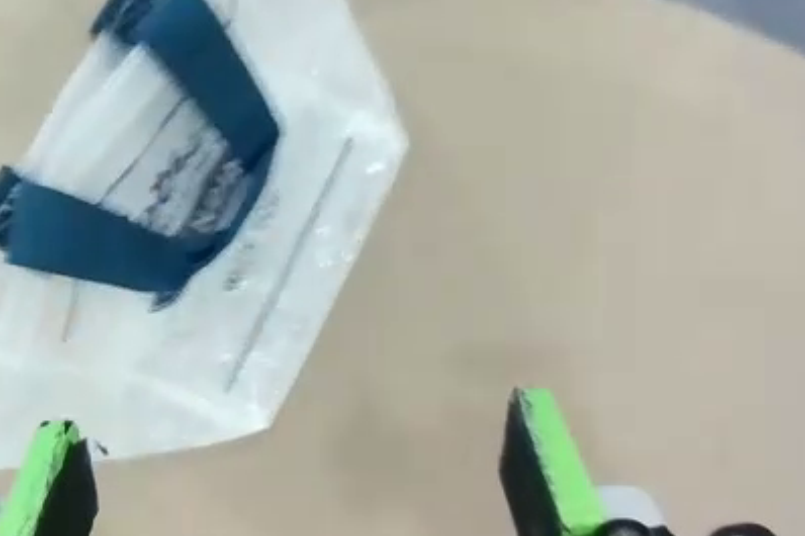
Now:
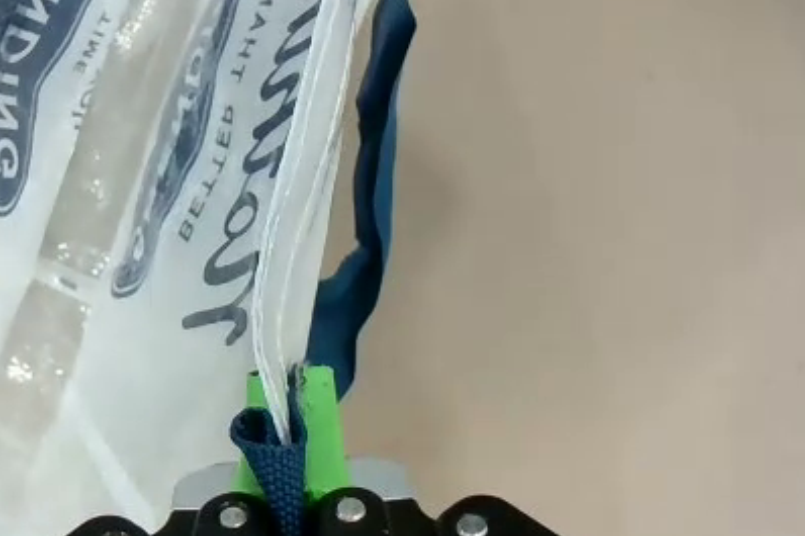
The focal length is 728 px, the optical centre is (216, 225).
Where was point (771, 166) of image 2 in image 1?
[590, 236]
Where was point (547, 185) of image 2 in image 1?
[388, 256]
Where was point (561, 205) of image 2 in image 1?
[399, 270]
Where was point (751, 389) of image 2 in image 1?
[597, 426]
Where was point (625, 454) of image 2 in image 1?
[474, 474]
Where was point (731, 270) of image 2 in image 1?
[557, 320]
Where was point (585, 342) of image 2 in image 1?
[426, 374]
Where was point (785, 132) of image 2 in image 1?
[602, 208]
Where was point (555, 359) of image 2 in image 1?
[401, 386]
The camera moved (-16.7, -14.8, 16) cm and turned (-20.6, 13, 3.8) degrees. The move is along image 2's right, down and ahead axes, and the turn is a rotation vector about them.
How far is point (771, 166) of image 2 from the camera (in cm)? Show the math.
Match in image 1: (590, 236)
Lens distortion: too large to triangulate
Depth by eye ≈ 32.9 cm
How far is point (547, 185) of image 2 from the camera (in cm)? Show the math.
Match in image 1: (388, 256)
Lens distortion: too large to triangulate
Depth by eye ≈ 34.5 cm
